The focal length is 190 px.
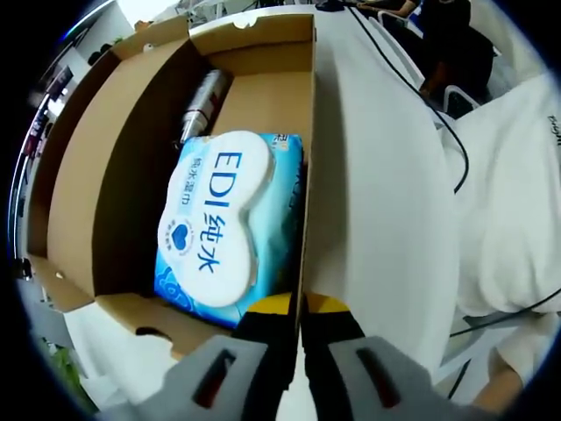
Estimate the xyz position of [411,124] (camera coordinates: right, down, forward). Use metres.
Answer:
(0.147, -0.110, 0.171)

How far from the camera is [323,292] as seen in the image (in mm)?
146

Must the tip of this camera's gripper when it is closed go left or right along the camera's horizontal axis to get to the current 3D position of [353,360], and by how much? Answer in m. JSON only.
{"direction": "right", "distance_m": 0.023}

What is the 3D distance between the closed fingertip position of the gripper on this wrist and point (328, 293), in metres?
0.043

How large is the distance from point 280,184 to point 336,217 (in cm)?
6.7

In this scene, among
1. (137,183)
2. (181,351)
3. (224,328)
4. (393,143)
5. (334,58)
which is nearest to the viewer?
(181,351)

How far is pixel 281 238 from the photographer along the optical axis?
4.29 inches

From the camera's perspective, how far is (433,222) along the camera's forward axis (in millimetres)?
148

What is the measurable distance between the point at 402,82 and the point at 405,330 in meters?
0.322

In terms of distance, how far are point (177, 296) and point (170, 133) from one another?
0.550 feet

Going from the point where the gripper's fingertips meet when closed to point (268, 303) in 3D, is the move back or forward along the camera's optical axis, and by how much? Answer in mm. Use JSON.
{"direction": "back", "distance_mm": 35}

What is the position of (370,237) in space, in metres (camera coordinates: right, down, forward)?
(0.070, 0.020, 0.151)

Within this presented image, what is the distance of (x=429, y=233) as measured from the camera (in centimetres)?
14.6

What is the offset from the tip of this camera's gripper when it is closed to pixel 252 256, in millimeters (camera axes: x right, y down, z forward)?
(-18, -28, -28)

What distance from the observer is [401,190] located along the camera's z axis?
0.157 meters

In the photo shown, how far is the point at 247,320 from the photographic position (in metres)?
0.073

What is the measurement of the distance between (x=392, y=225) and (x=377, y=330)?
0.324 feet

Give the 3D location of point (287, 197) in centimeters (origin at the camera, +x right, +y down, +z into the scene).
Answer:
(-0.2, -1.0, 11.3)

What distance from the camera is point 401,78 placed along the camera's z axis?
0.600 ft

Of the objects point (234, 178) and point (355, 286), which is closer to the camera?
point (234, 178)

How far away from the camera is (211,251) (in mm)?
96

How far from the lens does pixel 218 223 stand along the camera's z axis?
99 mm

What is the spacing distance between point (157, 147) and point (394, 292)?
276 millimetres

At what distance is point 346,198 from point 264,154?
86 mm

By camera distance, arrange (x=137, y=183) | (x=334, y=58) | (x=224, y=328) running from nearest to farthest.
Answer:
1. (x=224, y=328)
2. (x=137, y=183)
3. (x=334, y=58)

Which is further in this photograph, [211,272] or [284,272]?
[284,272]

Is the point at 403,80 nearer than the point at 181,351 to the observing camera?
No
